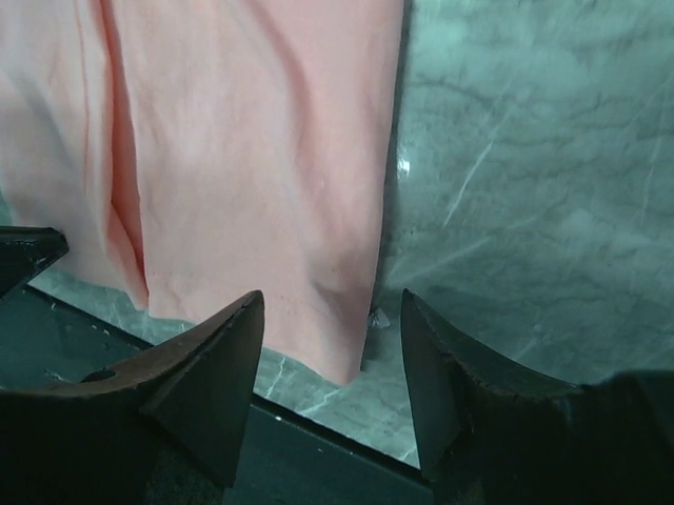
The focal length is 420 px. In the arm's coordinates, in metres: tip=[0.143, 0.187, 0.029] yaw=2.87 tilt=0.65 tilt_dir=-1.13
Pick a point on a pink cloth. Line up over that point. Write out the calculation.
Pink cloth: at (200, 141)
Going straight down, the gripper lands at: (344, 288)
Gap right in the picture: about -0.071 m
Gap up in the picture: about 0.050 m
Picture right, in the arm's axes = (cos(yaw), sin(yaw)) = (cos(2.87), sin(2.87)) = (-0.963, 0.268)
Picture up, in the arm's axes = (-sin(yaw), cos(yaw)) = (-0.268, -0.963)
Move = gap right * picture right + gap up * picture up = -0.071 * (-0.963, 0.268) + 0.050 * (-0.268, -0.963) = (0.055, -0.067) m
New position = tip + move = (0.143, 0.187) + (0.055, -0.067) = (0.198, 0.120) m
Length of the move = sqrt(0.055^2 + (-0.067)^2) = 0.087 m
Lined up to begin with (within 0.02 m)? 0.087 >= 0.02, so no
